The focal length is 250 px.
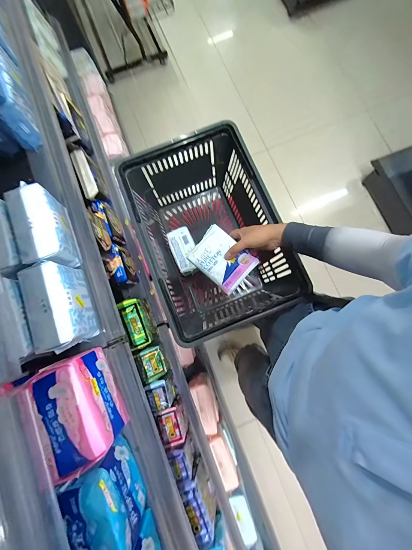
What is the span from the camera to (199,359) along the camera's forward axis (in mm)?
1056

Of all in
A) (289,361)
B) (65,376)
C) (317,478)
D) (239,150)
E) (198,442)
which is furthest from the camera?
(198,442)

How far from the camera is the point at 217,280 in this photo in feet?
1.759

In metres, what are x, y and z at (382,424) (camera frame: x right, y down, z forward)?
(0.130, 0.109, 0.197)

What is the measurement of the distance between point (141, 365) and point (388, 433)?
535 mm

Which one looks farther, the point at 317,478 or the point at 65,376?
the point at 65,376

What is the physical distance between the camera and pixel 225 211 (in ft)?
2.707

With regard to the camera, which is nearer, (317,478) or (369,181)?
(317,478)

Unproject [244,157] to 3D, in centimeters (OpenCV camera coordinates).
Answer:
(9.5, -29.4, 60.0)

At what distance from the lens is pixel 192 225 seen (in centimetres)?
83.7

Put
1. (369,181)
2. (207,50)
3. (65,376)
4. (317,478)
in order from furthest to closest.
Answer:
(207,50)
(369,181)
(65,376)
(317,478)

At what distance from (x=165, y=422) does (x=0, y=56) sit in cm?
77.6

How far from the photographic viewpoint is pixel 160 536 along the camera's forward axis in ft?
1.243

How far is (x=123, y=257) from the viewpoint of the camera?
2.202 ft

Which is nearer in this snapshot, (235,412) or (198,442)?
(198,442)

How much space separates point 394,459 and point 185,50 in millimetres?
1773

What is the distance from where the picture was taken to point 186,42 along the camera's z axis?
1.258 meters

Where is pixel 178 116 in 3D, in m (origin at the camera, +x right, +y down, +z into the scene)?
(-0.156, -0.901, 1.349)

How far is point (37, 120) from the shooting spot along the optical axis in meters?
0.429

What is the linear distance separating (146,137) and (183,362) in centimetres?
119.9

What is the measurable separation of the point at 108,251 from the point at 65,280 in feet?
0.909

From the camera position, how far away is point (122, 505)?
0.330m

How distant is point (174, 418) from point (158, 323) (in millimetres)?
243
